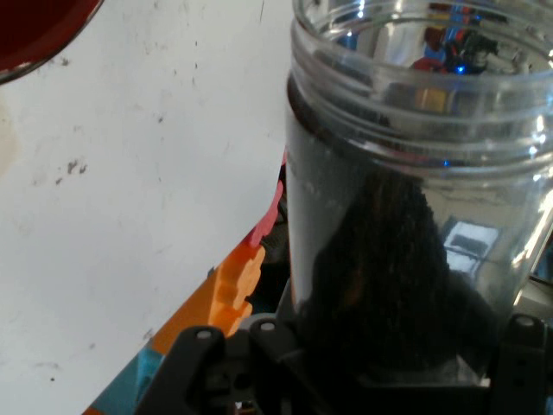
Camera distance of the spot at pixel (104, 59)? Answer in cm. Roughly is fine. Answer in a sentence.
The z-distance from the camera to the spot at pixel (104, 59) is 30 cm.
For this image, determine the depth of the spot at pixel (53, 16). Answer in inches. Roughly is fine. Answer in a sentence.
Looking through the camera, the spot at pixel (53, 16) is about 7 in away.
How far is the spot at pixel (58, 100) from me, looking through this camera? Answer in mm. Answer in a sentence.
From the viewpoint of this photo, the spot at pixel (58, 100) is 276 mm away.
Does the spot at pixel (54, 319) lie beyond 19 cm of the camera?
yep
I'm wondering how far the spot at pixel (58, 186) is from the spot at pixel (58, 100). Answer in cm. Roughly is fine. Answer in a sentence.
As the crow flies, the spot at pixel (58, 100) to the spot at pixel (58, 186) is 5 cm.
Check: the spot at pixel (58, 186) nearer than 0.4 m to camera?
yep
